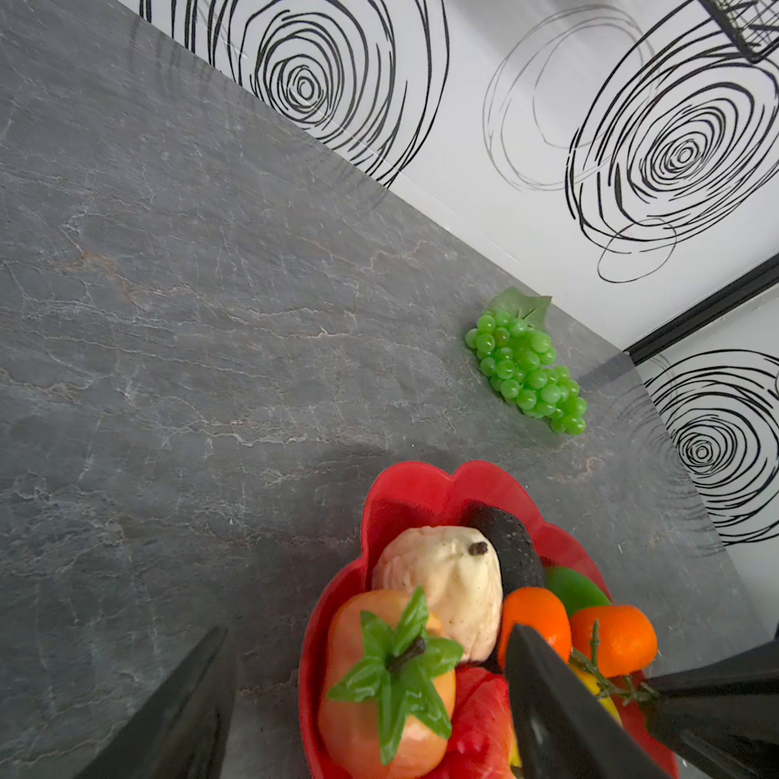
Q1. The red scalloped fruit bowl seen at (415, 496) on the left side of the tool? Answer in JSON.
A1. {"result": false}

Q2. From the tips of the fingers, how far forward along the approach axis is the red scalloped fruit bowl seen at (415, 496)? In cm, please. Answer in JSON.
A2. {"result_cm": 13.7}

